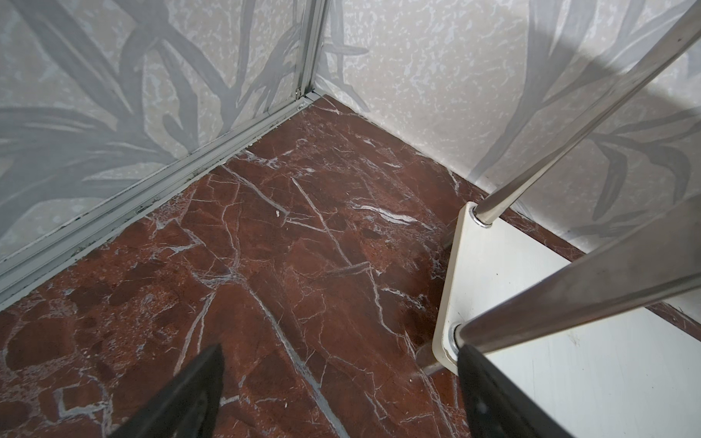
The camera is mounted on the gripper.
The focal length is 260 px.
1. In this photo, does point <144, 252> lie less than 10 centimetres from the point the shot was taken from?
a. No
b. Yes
a.
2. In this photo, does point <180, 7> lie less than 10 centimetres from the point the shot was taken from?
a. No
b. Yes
a.
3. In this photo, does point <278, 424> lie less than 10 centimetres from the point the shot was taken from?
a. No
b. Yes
a.
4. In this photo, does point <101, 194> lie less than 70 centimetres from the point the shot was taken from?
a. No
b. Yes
b.
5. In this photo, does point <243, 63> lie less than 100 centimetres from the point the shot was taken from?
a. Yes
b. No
a.
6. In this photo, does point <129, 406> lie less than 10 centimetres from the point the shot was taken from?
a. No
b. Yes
a.
